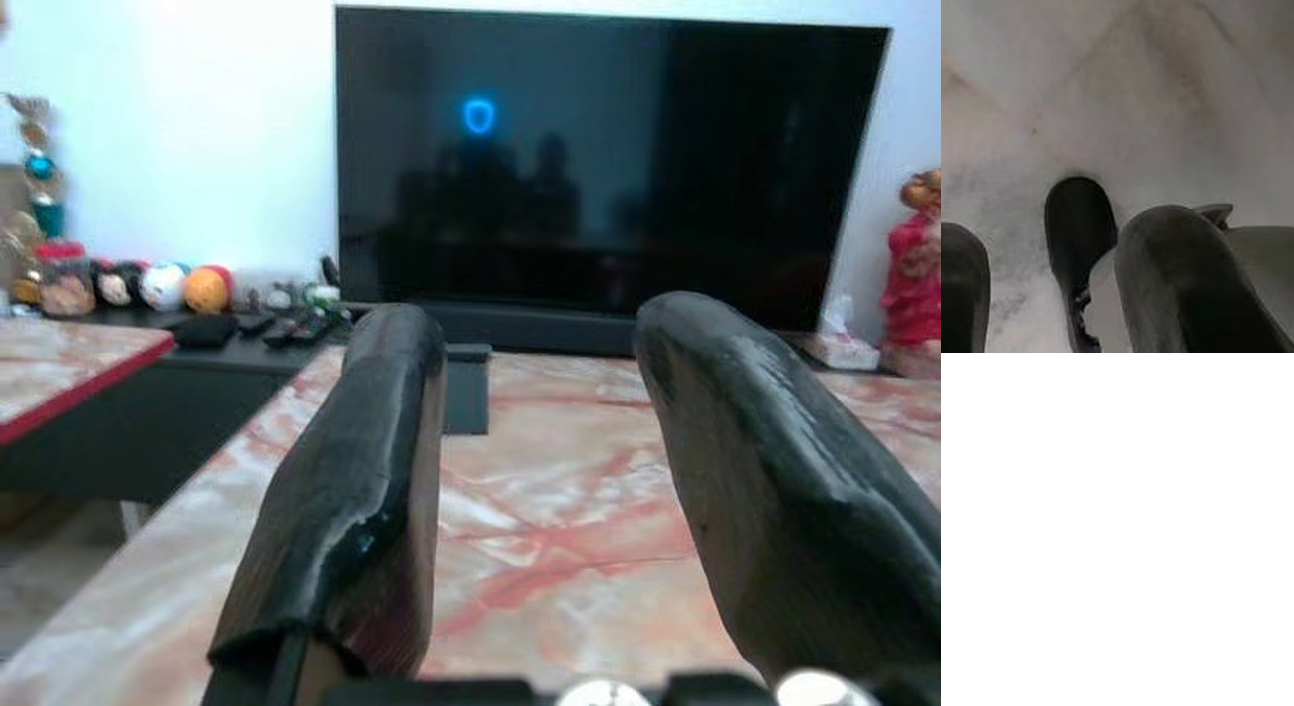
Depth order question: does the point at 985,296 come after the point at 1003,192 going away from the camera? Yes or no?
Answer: No.
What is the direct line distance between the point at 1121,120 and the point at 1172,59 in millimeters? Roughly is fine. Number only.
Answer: 81
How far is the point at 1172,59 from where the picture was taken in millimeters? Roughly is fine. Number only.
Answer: 677
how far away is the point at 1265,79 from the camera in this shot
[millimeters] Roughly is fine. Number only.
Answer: 693
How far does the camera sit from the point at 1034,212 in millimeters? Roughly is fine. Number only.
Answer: 654
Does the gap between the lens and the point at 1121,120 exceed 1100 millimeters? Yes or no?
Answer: No.
